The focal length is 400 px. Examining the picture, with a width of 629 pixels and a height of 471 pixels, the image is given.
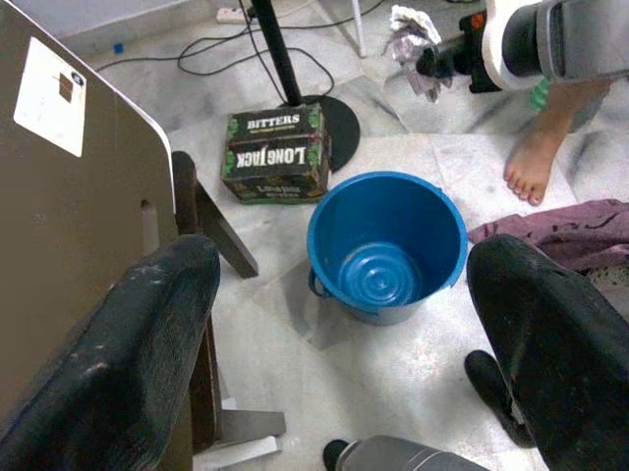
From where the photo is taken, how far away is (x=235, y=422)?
53.1 cm

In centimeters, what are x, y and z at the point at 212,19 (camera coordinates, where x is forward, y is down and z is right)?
(130.0, -71.3, -33.8)

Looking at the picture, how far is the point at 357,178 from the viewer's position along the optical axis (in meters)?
0.745

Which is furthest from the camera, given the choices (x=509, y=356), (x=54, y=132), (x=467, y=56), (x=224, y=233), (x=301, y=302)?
(x=301, y=302)

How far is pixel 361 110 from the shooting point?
1084mm

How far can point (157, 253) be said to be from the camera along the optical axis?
0.078m

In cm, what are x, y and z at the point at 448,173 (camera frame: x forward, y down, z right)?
(98.3, -15.6, 32.7)

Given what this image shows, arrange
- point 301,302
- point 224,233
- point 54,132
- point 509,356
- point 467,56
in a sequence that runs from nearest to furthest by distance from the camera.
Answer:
point 509,356
point 54,132
point 467,56
point 224,233
point 301,302

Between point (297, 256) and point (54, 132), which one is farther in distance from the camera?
point (297, 256)

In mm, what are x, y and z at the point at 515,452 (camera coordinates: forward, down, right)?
(730, 398, 366)

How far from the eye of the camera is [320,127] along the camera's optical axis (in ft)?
2.959

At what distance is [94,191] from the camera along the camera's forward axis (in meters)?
0.314

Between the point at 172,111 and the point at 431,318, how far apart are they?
2.961 ft

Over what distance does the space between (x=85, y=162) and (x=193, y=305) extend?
29.1 centimetres

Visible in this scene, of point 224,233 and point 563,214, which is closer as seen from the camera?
point 224,233

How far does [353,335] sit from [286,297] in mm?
168

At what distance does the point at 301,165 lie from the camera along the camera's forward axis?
86.9cm

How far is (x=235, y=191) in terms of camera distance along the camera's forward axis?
94.4 cm

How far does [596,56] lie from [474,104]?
0.869 metres

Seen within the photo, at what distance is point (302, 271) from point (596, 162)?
76.6 cm

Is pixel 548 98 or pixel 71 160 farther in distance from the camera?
pixel 548 98

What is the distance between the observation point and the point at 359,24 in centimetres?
111.0

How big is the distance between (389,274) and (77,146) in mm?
691
